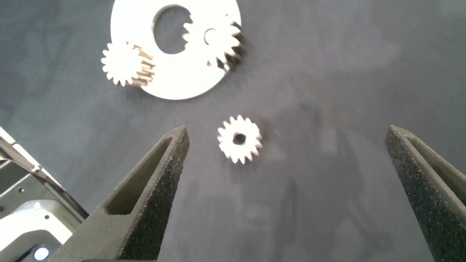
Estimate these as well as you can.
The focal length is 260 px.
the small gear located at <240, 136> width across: 1.6 inches
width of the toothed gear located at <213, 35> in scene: 2.1 inches
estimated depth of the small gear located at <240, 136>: 10.3 inches
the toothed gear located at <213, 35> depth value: 9.4 inches
